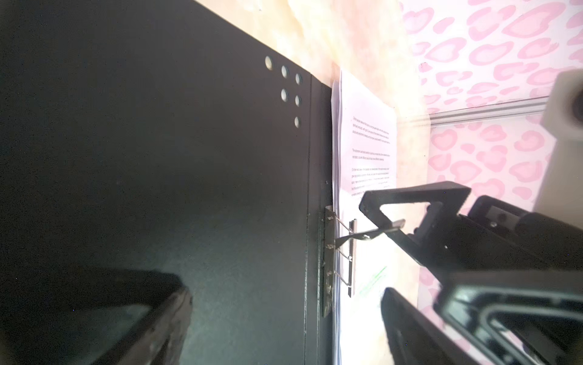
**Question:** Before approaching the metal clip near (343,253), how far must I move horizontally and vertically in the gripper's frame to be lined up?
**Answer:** Right: 0.064 m, then down: 0.070 m

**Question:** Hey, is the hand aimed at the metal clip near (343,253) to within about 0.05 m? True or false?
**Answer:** False

